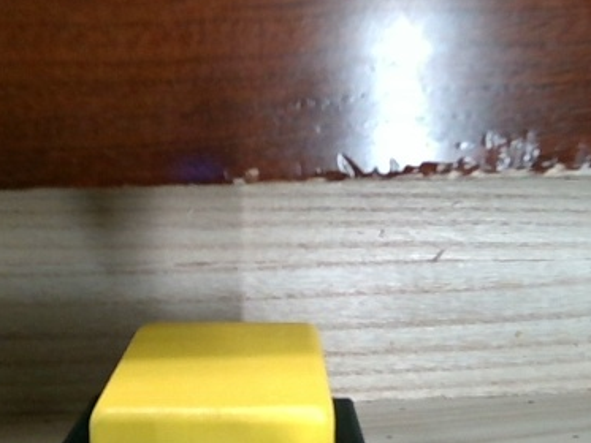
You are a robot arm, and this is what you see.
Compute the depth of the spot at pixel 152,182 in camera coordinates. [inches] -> 5.4 inches
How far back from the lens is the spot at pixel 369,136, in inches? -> 5.6 inches
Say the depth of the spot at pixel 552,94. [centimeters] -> 14.7 centimeters
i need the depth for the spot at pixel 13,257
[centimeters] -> 21.9 centimeters
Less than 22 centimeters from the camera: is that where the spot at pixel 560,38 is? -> yes
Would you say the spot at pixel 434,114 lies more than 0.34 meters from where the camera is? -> no
